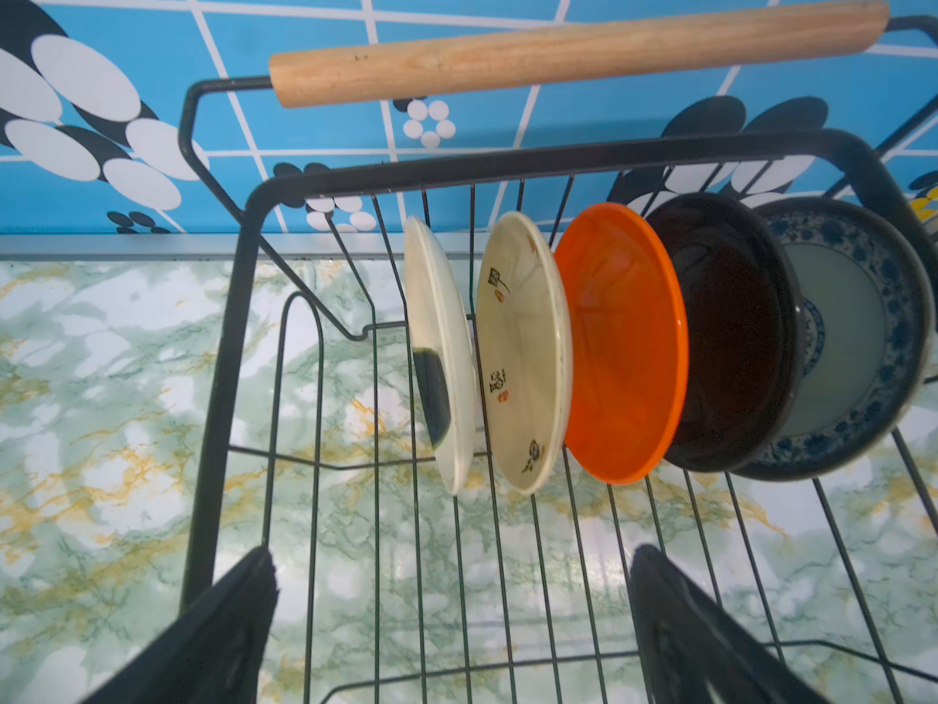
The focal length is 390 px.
The gripper tips — how far from the orange plate at <613, 260> in m?
0.187
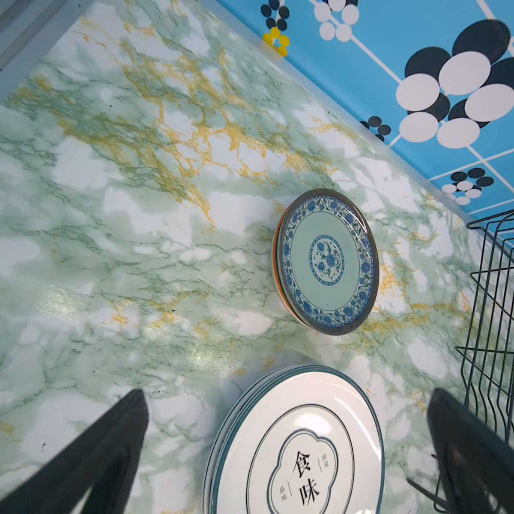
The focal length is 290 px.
The gripper tips — how far from the blue-patterned plate at <326, 252> in m?
0.248
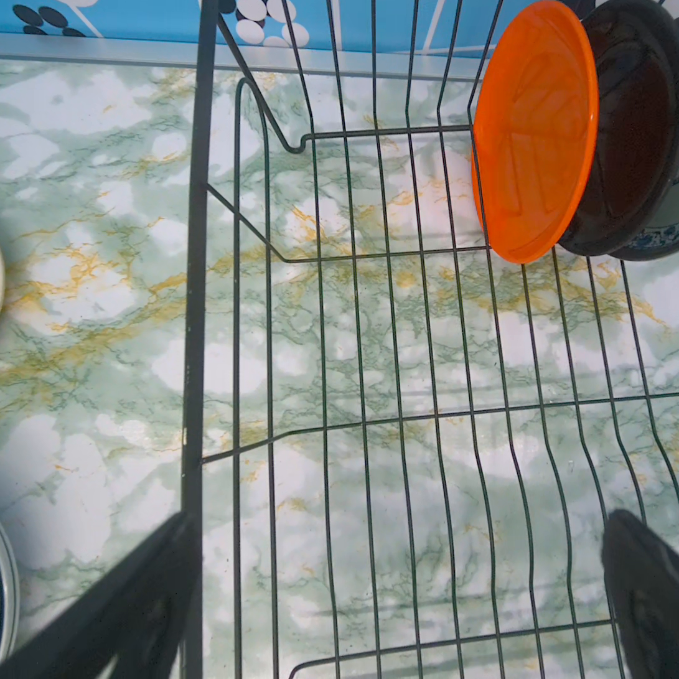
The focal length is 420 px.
The gripper tips — how far from the orange plate at <538, 101> in m?
0.262
